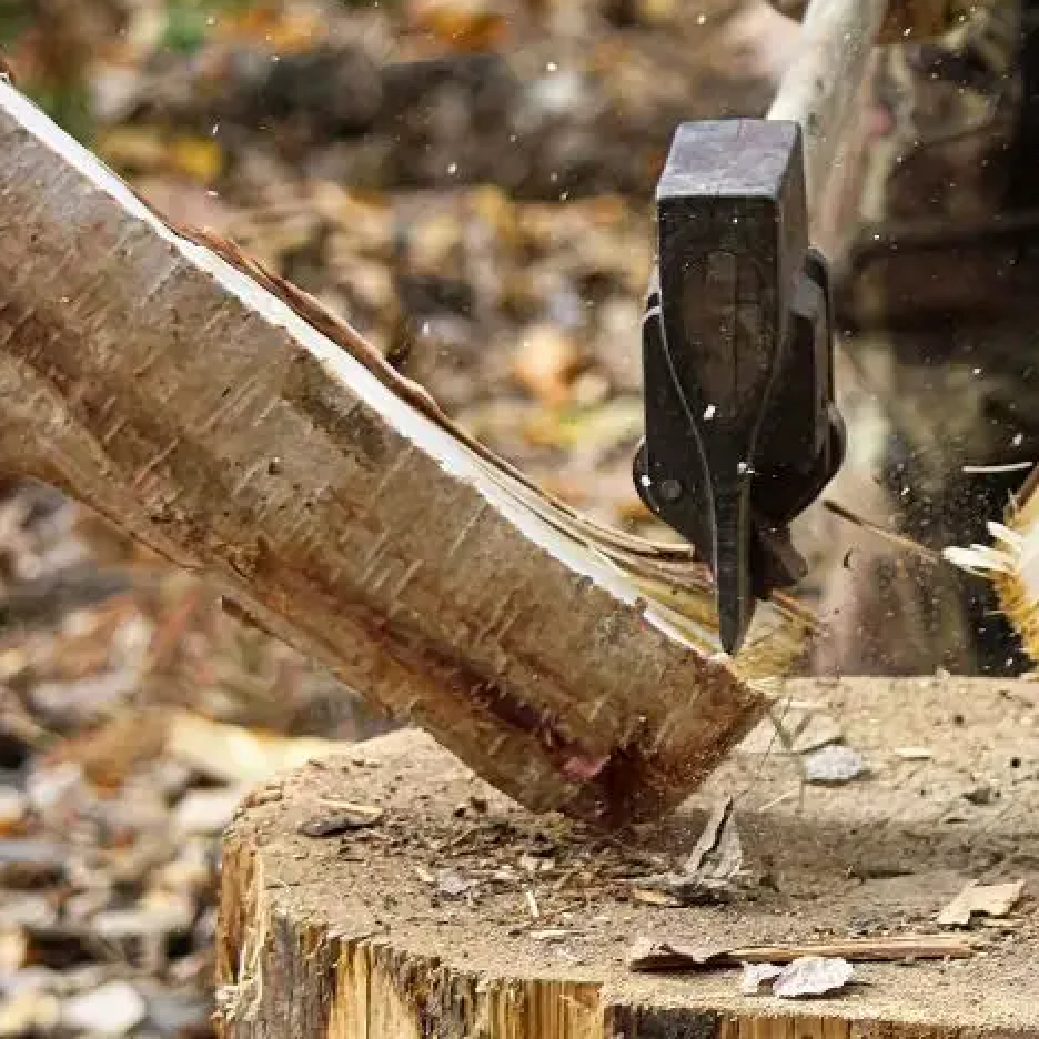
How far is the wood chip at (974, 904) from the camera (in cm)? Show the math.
Edge pixels: (935, 917), (1023, 890)
Real size ≈ 3.1 cm
Apparent size = sqrt((1023 - 935)^2 + (917 - 890)^2) = 92 px
Focal length ≈ 10140 px
Distance from the camera = focal length * real size / apparent size = 10140 * 3.1 / 92 = 341.7 cm
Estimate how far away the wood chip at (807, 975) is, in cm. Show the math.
Edge pixels: (773, 982), (855, 975)
Real size ≈ 2.6 cm
Apparent size = sqrt((855 - 773)^2 + (982 - 975)^2) = 82 px
Distance from the camera = focal length * real size / apparent size = 10140 * 2.6 / 82 = 321.5 cm
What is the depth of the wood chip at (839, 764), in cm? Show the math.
Edge pixels: (803, 773), (864, 761)
Real size ≈ 2.2 cm
Apparent size = sqrt((864 - 803)^2 + (773 - 761)^2) = 62 px
Distance from the camera = focal length * real size / apparent size = 10140 * 2.2 / 62 = 359.8 cm
